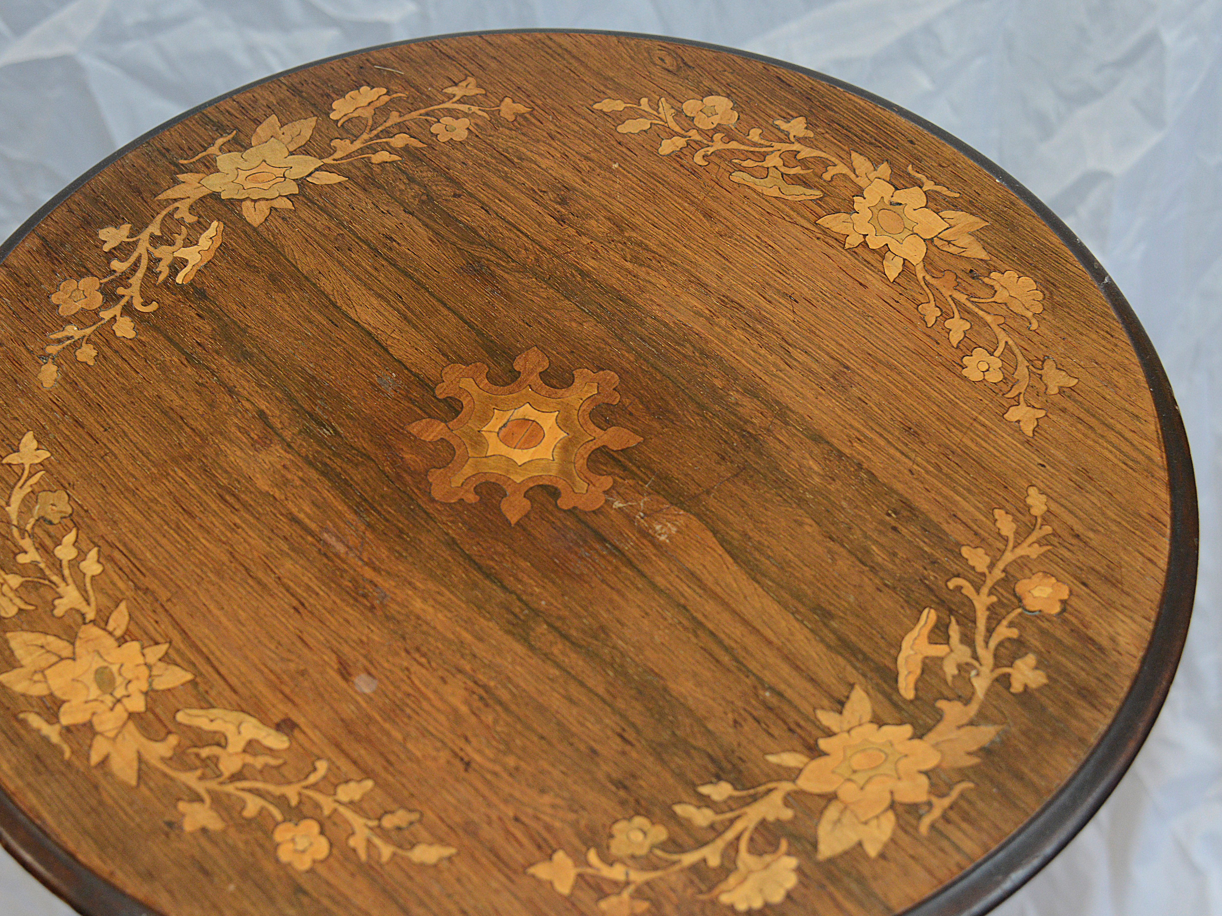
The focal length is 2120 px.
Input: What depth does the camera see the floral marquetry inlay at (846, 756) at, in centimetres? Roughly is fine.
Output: 73 cm, roughly.
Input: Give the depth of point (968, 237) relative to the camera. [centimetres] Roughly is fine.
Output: Looks like 88 cm.
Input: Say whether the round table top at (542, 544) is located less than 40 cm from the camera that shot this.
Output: no
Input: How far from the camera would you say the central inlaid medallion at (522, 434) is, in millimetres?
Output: 825 mm.
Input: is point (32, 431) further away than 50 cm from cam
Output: yes
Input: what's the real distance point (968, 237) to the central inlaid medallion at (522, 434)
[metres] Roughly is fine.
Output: They're about 0.21 m apart.
